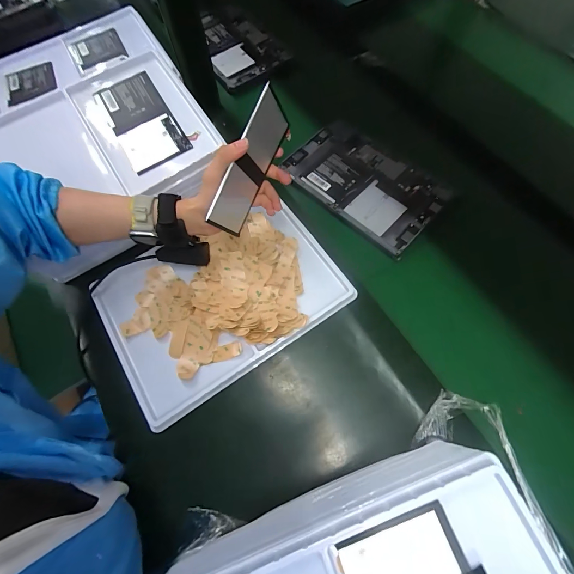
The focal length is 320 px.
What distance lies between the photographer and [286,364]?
0.574 metres

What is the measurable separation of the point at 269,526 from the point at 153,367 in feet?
0.787

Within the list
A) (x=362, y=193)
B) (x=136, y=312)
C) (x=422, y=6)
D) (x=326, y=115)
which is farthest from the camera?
(x=422, y=6)

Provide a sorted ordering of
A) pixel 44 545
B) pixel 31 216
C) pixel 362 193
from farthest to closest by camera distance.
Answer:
pixel 362 193
pixel 31 216
pixel 44 545

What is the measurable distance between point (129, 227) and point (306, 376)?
1.208ft

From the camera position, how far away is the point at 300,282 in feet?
1.508

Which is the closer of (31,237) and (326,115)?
(31,237)

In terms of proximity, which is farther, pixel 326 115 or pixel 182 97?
pixel 326 115

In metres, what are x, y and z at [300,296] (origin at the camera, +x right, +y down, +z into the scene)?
(0.020, 0.014, 0.454)

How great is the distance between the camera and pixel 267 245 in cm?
48.6

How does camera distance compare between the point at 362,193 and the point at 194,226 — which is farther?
the point at 362,193

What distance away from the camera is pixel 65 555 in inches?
8.14

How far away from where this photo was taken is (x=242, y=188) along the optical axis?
18.67 inches

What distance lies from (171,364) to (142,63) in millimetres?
492

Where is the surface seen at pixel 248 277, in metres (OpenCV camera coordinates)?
(-0.055, -0.014, 0.454)

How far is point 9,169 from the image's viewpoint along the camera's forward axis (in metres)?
0.370

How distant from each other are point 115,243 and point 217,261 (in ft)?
0.537

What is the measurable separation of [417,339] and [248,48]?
0.671m

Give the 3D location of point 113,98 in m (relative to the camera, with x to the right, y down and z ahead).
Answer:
(-0.276, -0.298, 0.502)

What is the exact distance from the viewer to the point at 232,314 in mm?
428

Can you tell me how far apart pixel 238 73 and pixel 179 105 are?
0.231 meters

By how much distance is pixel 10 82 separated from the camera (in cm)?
60.9

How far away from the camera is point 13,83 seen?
0.611m
